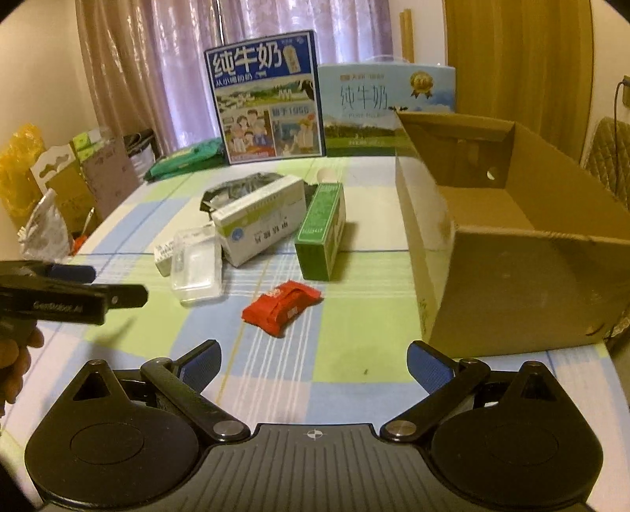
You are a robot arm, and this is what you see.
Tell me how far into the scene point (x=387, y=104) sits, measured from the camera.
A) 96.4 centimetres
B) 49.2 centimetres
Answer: B
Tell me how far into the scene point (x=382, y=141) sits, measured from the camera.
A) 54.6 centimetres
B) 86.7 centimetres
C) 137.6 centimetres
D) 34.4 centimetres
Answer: A
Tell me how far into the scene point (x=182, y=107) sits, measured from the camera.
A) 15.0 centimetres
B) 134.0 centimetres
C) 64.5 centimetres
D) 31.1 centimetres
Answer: B
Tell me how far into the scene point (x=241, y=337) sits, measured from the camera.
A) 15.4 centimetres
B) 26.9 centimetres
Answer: B
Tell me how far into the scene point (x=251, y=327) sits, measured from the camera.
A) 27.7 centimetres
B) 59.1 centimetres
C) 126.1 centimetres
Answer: A
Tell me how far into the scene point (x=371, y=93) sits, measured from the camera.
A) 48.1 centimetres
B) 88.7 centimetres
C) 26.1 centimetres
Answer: A
